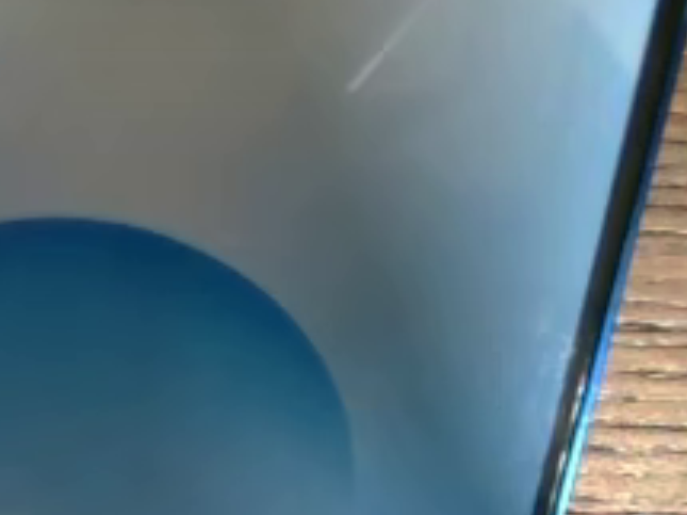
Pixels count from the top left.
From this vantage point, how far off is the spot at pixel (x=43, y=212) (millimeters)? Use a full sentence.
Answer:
The estimated depth of the spot at pixel (x=43, y=212) from the camera is 70 millimeters.
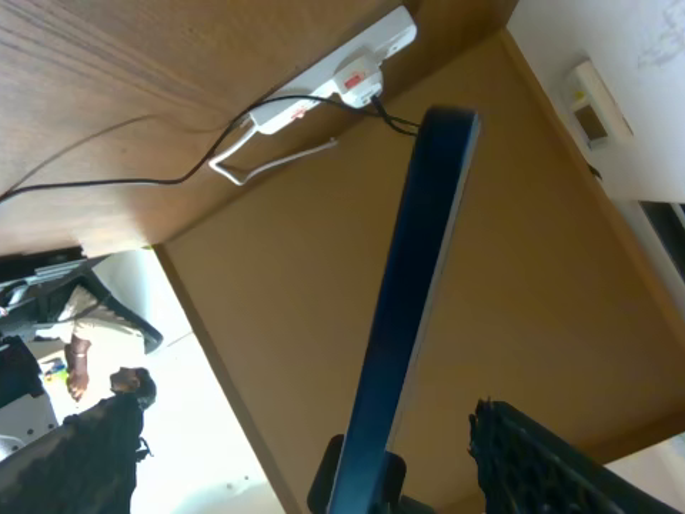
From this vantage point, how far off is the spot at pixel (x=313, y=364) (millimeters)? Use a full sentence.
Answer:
The estimated depth of the spot at pixel (x=313, y=364) from the camera is 981 millimeters.
